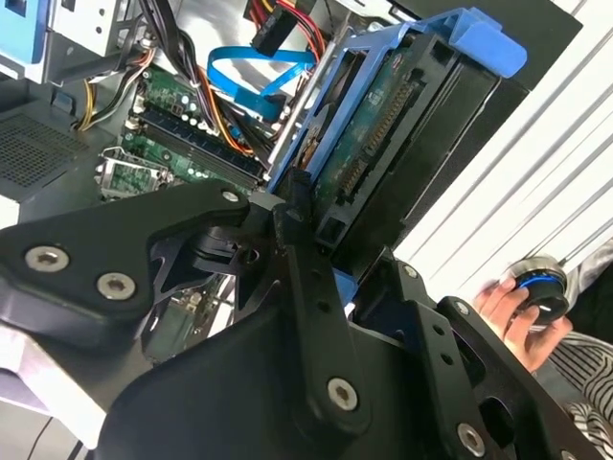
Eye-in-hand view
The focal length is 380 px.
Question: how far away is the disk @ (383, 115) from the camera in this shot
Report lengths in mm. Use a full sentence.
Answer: In this image, the depth of the disk @ (383, 115) is roughly 111 millimeters.

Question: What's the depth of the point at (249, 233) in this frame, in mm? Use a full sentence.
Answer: In this image, the depth of the point at (249, 233) is roughly 117 millimeters.

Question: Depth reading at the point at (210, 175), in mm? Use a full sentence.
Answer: The camera is separated from the point at (210, 175) by 419 millimeters.

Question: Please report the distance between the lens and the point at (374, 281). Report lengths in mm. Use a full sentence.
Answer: The depth of the point at (374, 281) is 128 millimeters.

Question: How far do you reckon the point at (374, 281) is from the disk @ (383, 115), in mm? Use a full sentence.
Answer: Measured in 3D, the distance from the point at (374, 281) to the disk @ (383, 115) is 54 millimeters.

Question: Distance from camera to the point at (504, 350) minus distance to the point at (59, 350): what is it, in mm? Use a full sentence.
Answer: The point at (504, 350) is more remote from the camera than the point at (59, 350) by 41 millimeters.

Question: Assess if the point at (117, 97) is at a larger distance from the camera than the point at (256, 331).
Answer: Yep.

